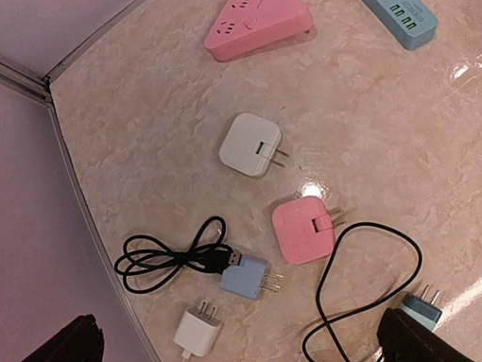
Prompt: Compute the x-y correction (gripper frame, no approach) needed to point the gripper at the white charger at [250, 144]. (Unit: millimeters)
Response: right: 18; down: 50

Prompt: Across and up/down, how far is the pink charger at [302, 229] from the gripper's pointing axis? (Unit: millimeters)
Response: right: 70; down: 114

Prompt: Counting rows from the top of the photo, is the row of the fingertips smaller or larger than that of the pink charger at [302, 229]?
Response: larger

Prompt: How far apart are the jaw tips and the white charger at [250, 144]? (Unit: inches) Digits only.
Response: 11.3

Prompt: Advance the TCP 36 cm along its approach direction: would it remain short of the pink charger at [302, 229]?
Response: no

